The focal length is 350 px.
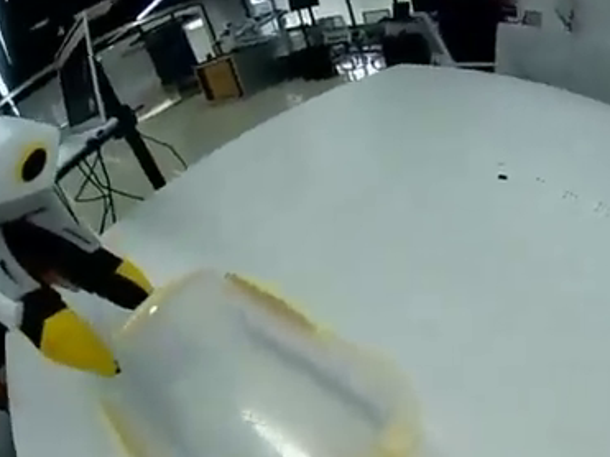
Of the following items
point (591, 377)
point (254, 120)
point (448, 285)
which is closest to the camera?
point (591, 377)

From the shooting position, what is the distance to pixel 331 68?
436.9 cm

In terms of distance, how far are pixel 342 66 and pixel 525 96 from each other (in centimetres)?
441.1

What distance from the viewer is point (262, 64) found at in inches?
180.37

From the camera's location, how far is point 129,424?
21.5cm

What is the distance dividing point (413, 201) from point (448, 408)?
22.3cm

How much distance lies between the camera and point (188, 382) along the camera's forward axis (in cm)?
23.4

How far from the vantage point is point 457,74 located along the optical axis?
77.8 cm

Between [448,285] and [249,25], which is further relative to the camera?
[249,25]

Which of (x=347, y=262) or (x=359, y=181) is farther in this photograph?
(x=359, y=181)

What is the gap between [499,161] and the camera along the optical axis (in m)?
0.384

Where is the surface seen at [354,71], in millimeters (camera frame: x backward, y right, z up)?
(-4186, 624, 2095)

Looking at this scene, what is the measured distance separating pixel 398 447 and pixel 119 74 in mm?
6102

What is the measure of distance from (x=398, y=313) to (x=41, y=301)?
23.5cm

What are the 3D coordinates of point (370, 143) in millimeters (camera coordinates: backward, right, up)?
(-490, 93, 126)

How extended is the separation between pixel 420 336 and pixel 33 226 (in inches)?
11.26

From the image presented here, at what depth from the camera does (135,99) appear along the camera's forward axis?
4.959m

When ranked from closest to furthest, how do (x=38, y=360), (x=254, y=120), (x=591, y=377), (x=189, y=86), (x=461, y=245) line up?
(x=591, y=377) → (x=461, y=245) → (x=38, y=360) → (x=254, y=120) → (x=189, y=86)

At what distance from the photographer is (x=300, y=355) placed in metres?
0.230

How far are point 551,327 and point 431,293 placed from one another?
97 mm

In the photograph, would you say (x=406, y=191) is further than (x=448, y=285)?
Yes

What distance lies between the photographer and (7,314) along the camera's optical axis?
13.3cm

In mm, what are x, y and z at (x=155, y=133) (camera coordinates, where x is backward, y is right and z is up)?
(-4424, -2029, 1423)
